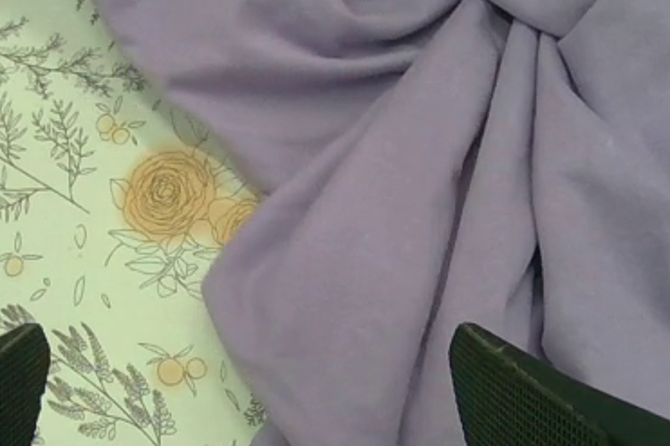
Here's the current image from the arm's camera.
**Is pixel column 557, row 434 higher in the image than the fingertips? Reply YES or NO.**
NO

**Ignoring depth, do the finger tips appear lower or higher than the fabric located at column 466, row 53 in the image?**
lower

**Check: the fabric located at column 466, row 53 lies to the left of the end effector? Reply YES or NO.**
NO

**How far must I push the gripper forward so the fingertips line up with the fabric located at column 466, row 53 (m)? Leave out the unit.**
0.157

